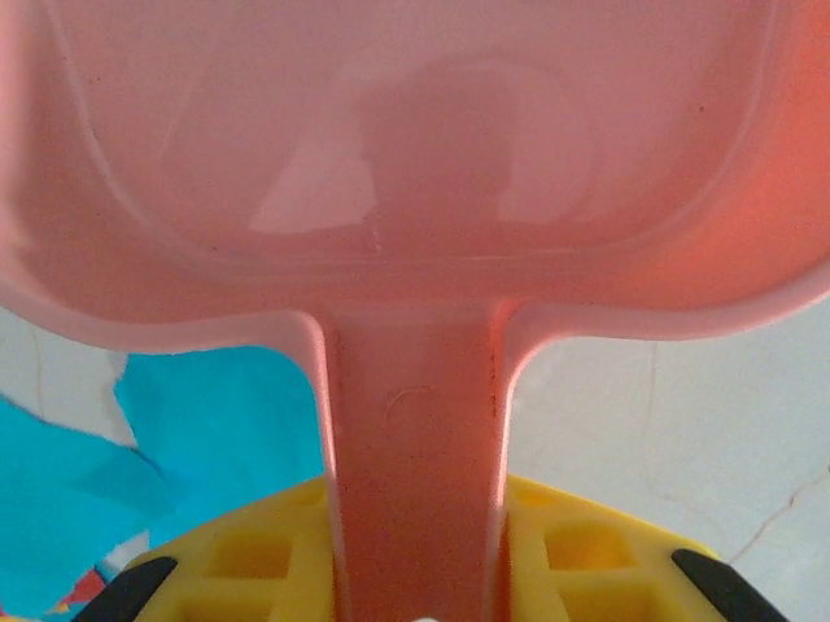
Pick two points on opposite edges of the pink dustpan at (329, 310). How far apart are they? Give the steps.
True size ≈ 9.7 cm
Edge pixels: (14, 310), (790, 310)
Apparent size = 790 − 14 = 776 px
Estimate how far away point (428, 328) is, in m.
0.064
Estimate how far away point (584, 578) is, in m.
0.061
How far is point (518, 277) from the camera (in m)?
0.088
